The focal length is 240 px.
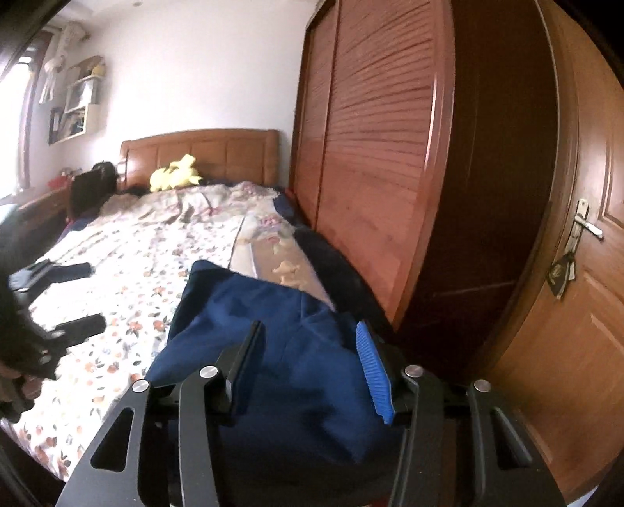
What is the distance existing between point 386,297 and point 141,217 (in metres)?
1.435

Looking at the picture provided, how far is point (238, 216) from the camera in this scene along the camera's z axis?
1.234 m

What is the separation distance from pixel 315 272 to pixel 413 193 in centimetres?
34.2

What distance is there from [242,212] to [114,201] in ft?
3.777

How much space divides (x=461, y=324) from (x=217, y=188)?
1683 mm

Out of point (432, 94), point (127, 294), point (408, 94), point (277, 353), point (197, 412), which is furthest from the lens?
point (127, 294)

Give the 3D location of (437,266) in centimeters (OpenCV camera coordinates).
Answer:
(25.5, 0.3, 44.3)

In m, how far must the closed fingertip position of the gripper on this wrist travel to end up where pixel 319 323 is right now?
0.152

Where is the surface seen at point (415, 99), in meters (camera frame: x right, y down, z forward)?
(0.215, -0.346, 0.376)

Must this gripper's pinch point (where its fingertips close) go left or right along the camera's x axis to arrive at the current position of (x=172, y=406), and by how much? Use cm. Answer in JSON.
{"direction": "left", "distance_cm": 4.7}

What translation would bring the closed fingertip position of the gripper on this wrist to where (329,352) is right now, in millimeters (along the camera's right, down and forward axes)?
(16, 53, 106)

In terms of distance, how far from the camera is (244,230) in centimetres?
91.8

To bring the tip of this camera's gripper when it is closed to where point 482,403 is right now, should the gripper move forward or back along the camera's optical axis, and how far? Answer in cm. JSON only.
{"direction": "back", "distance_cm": 7.7}

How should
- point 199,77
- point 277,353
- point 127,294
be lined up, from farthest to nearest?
1. point 199,77
2. point 127,294
3. point 277,353

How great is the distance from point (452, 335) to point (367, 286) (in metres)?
0.302

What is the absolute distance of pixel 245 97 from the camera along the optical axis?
166.2cm

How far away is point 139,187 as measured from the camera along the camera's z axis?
61.81 inches

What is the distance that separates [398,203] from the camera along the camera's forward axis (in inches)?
19.77

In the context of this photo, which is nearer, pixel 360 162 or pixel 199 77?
pixel 360 162

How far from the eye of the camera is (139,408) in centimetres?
4.9

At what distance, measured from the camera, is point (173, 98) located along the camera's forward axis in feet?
4.813

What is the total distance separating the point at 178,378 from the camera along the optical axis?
17.3 cm

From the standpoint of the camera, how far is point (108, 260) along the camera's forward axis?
70.3cm

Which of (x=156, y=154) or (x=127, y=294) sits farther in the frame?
(x=156, y=154)

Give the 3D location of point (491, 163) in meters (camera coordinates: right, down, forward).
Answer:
(0.370, -0.210, 0.361)

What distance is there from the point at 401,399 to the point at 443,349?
69.1 cm

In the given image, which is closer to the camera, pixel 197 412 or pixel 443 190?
pixel 197 412
